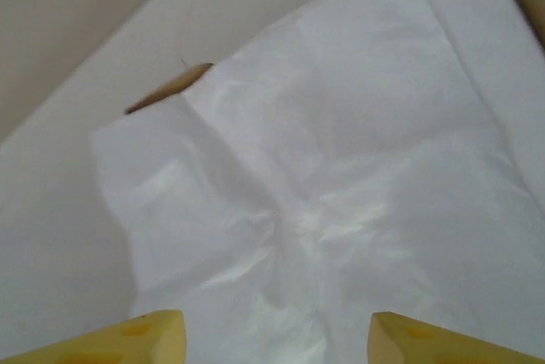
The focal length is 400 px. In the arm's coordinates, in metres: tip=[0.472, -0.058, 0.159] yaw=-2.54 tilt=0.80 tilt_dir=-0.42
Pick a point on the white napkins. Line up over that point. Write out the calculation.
White napkins: pixel (355, 177)
Where the gripper would land: (374, 301)
Offset right in the picture ~ -0.008 m
Offset up in the picture ~ 0.056 m
Picture right, in the arm's axes = (cos(yaw), sin(yaw)) = (cos(-2.54), sin(-2.54)) = (-0.824, -0.566)
Picture up, in the arm's axes = (-sin(yaw), cos(yaw)) = (0.566, -0.824)
Move = offset right * picture right + offset up * picture up = -0.008 * (-0.824, -0.566) + 0.056 * (0.566, -0.824) = (0.038, -0.042) m
Target = tip + move = (0.472, -0.058) + (0.038, -0.042) = (0.510, -0.100) m
Distance to move = sqrt(0.038**2 + (-0.042)**2) = 0.057 m
Lined up to begin with (within 0.02 m)? 0.057 >= 0.02, so no
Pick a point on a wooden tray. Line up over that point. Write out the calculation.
Wooden tray: pixel (542, 20)
Where the gripper would land: (374, 301)
Offset right in the picture ~ 0.074 m
Offset up in the picture ~ 0.114 m
Picture right, in the arm's axes = (cos(yaw), sin(yaw)) = (cos(-2.54), sin(-2.54)) = (-0.824, -0.566)
Picture up, in the arm's axes = (-sin(yaw), cos(yaw)) = (0.566, -0.824)
Move = offset right * picture right + offset up * picture up = 0.074 * (-0.824, -0.566) + 0.114 * (0.566, -0.824) = (0.004, -0.136) m
Target = tip + move = (0.472, -0.058) + (0.004, -0.136) = (0.476, -0.194) m
Distance to move = sqrt(0.004**2 + (-0.136)**2) = 0.136 m
Lined up to begin with (within 0.02 m)? 0.136 >= 0.02, so no
